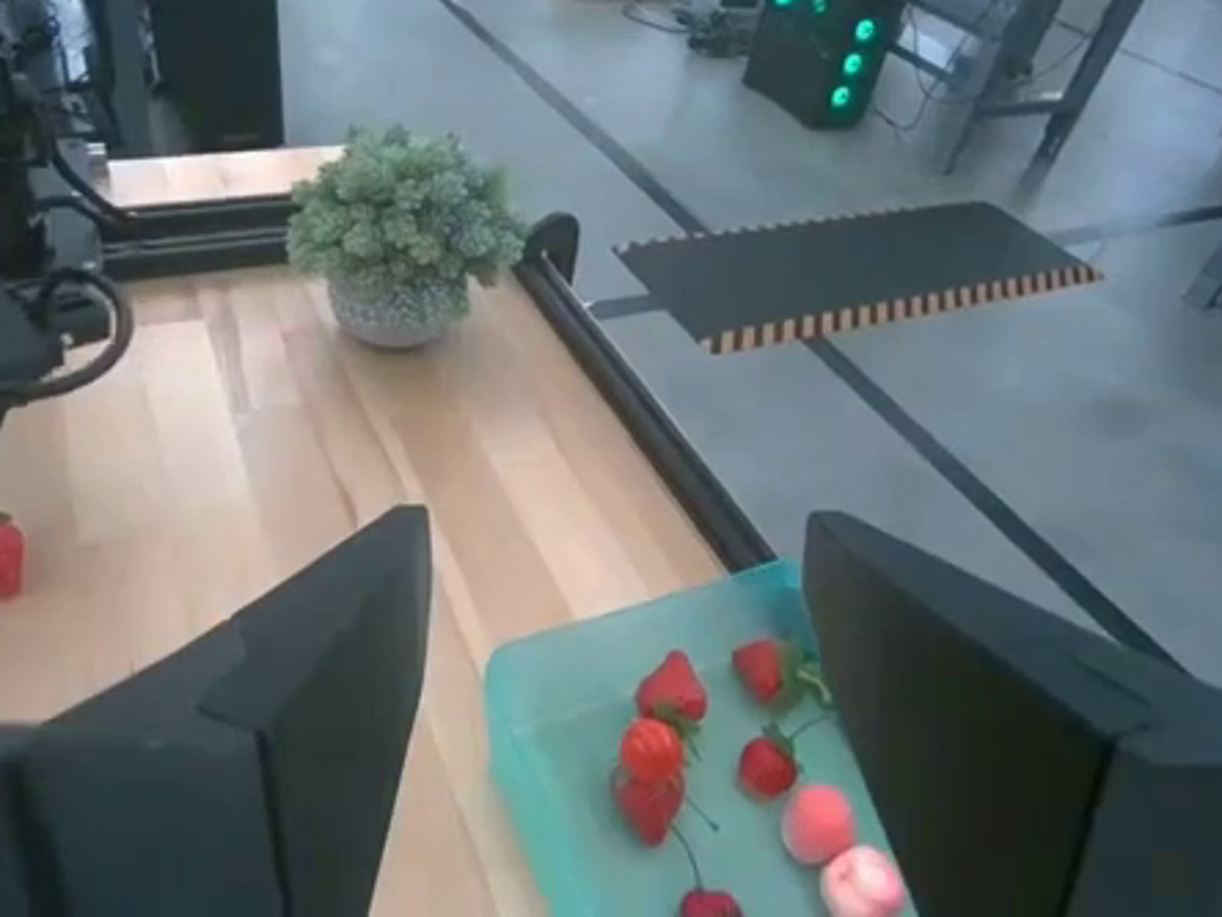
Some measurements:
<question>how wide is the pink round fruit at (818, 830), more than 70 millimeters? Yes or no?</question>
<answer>No.</answer>
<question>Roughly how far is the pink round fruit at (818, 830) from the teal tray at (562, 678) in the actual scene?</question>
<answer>126 millimeters.</answer>
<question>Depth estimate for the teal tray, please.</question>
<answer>410 millimeters.</answer>
